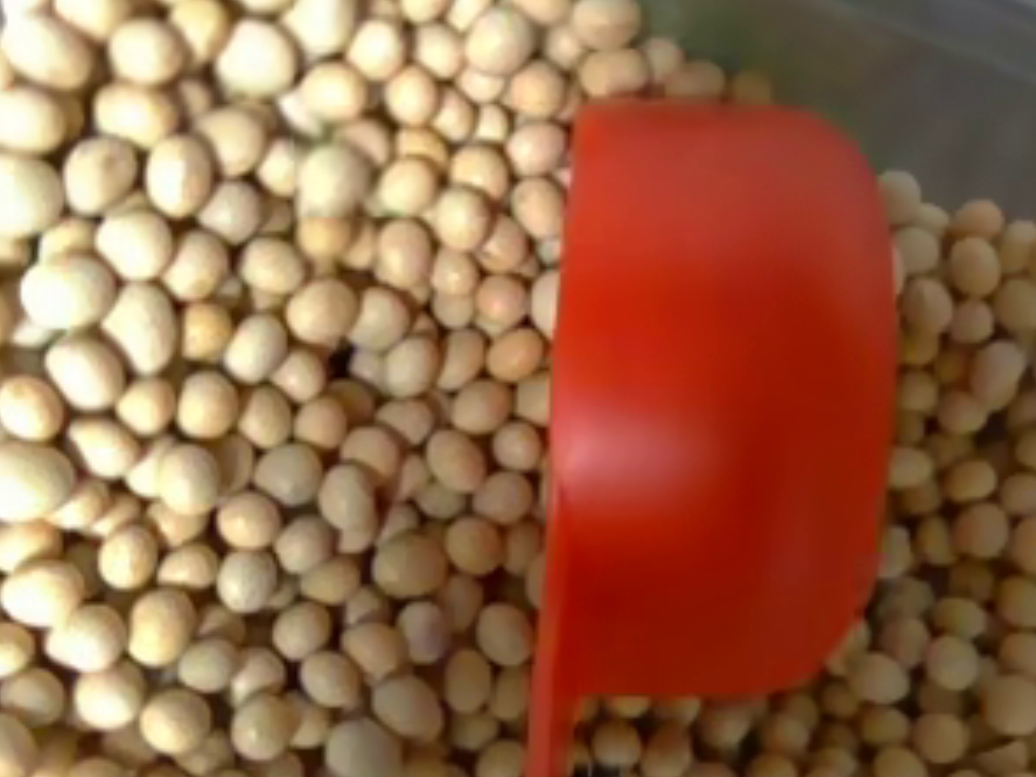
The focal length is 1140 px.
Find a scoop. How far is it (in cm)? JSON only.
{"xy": [733, 288], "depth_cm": 9.8}
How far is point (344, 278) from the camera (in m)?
0.118
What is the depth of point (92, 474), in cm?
10.7
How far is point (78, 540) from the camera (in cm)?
11.0
